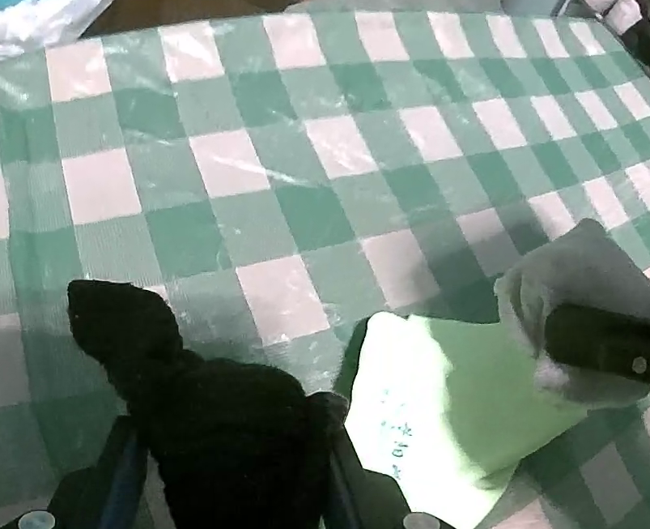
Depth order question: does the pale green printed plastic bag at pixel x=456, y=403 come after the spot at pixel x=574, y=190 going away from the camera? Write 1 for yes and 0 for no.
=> 0
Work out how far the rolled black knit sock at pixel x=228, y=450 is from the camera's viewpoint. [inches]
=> around 3.7 in
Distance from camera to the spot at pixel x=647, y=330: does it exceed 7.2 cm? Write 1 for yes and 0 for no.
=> 1
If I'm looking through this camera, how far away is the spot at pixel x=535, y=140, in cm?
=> around 30.1 cm
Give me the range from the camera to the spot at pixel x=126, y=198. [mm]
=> around 196 mm
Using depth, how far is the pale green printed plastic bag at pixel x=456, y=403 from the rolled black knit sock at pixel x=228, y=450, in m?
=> around 0.133 m
